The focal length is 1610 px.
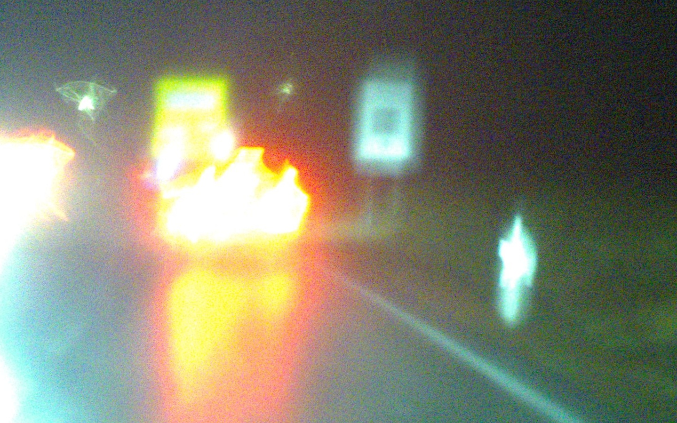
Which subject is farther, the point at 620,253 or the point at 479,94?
the point at 479,94

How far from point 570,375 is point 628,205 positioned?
16.9 meters

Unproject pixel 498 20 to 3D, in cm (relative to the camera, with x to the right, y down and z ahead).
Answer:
(356, -420, 3588)

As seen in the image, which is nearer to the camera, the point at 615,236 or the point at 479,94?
the point at 615,236

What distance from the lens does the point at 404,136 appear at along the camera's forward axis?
3605 centimetres

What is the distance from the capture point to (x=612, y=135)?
31.3 meters

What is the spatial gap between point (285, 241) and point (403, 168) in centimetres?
1067

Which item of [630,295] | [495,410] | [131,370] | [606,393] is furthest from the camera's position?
[630,295]

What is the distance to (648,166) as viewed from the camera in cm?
2840

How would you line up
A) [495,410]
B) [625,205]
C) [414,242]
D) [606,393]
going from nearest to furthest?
[495,410]
[606,393]
[625,205]
[414,242]

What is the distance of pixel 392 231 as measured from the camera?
1422 inches

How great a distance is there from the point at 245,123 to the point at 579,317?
5410cm

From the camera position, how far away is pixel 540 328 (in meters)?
16.5

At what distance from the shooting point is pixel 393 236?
36017 mm

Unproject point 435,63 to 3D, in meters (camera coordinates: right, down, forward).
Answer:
(2.15, -3.27, 35.98)

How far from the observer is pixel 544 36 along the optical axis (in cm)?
3627

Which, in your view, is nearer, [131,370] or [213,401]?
[213,401]

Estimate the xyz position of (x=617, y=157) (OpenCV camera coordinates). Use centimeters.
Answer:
(534, -103, 3109)

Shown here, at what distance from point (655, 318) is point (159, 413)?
337 inches

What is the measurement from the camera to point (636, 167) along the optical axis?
98.4 feet

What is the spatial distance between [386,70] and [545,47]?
355 centimetres

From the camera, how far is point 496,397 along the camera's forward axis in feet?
37.9

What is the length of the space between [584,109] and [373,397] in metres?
21.9
